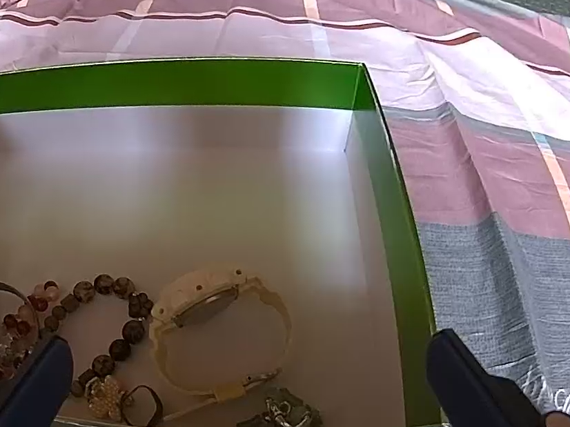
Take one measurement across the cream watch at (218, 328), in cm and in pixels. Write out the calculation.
True span ≈ 5.8 cm
Edges: (199, 270), (241, 395)
Span in pixels = √((241 - 199)² + (395 - 270)²) = 132 px
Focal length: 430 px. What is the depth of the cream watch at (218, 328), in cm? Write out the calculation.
Depth = focal length · true span / span in pixels = 430 · 5.8 / 132 = 18.9 cm
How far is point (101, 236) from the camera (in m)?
0.25
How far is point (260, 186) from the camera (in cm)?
27.2
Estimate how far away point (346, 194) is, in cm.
26.7
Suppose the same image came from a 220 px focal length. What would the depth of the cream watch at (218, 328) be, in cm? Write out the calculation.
Depth = focal length · true span / span in pixels = 220 · 5.8 / 132 = 9.7 cm
